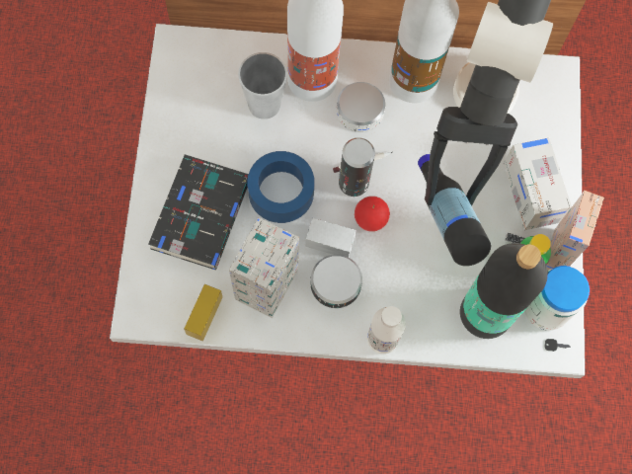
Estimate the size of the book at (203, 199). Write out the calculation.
True size ~ 17.4 cm
Endpoints: (181, 257), (217, 164)
Size in pixels = sqrt((217 - 181)**2 + (257 - 164)**2) = 100 px
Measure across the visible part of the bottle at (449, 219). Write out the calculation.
True size ~ 5.7 cm
Endpoints: (437, 226), (472, 208)
Size in pixels = sqrt((472 - 437)**2 + (226 - 208)**2) = 39 px
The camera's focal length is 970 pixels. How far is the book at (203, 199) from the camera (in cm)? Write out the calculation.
Distance from the camera = focal length * true size / size in pixels = 970 * 17.4 / 100 = 168.8 cm
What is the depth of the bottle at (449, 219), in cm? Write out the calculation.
Distance from the camera = focal length * true size / size in pixels = 970 * 5.7 / 39 = 141.8 cm
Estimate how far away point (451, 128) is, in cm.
139.5
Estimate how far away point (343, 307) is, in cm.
160.4
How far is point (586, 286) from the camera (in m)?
1.498
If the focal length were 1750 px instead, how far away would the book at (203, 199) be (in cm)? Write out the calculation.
Distance from the camera = focal length * true size / size in pixels = 1750 * 17.4 / 100 = 304.5 cm
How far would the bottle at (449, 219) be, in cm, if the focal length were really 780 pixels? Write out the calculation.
Distance from the camera = focal length * true size / size in pixels = 780 * 5.7 / 39 = 114.0 cm
